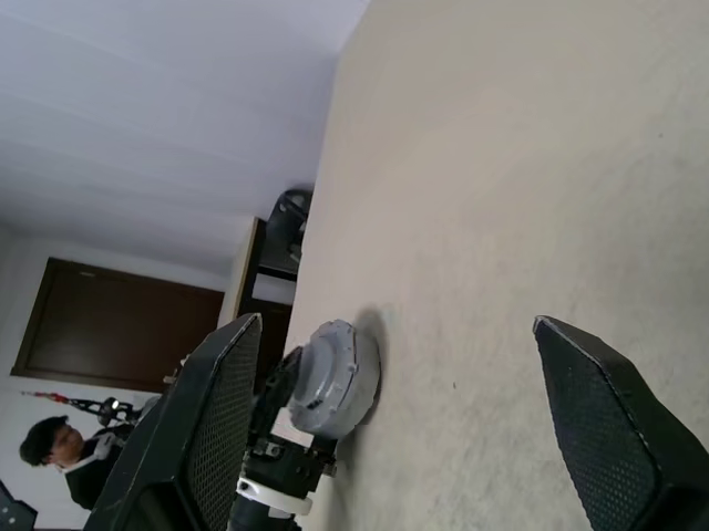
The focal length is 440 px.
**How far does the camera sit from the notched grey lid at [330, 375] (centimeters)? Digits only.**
30.9

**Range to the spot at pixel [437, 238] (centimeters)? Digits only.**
28.8

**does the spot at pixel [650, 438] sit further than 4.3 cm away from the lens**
yes

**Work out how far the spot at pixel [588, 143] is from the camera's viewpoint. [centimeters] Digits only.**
18.1

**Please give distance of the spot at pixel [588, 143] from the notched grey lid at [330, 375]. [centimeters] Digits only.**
21.4

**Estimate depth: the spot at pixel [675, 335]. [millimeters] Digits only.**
131

